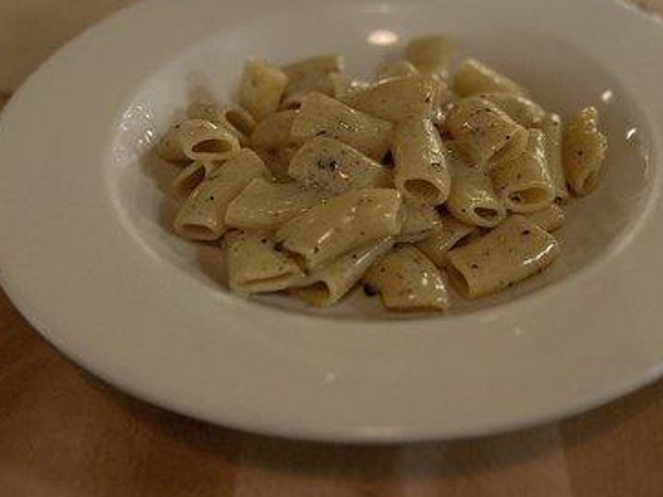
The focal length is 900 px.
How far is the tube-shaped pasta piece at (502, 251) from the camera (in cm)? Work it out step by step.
Edges: (462, 286), (552, 234)
True size ≈ 3.6 cm
Apparent size = √((552 − 462)² + (286 − 234)²) = 104 px
Depth = focal length × true size / apparent size = 900 × 3.6 / 104 = 31.2 cm
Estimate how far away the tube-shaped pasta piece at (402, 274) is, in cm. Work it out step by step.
Edges: (364, 281), (445, 281)
True size ≈ 2.7 cm
Apparent size = 445 − 364 = 81 px
Depth = focal length × true size / apparent size = 900 × 2.7 / 81 = 30.0 cm
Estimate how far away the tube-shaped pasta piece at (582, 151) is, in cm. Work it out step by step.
Edges: (585, 107), (584, 196)
True size ≈ 3.4 cm
Apparent size = √((585 − 584)² + (196 − 107)²) = 89 px
Depth = focal length × true size / apparent size = 900 × 3.4 / 89 = 34.4 cm
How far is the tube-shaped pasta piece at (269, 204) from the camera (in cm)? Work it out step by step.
Edges: (224, 224), (326, 195)
True size ≈ 3.8 cm
Apparent size = √((326 − 224)² + (224 − 195)²) = 106 px
Depth = focal length × true size / apparent size = 900 × 3.8 / 106 = 32.3 cm
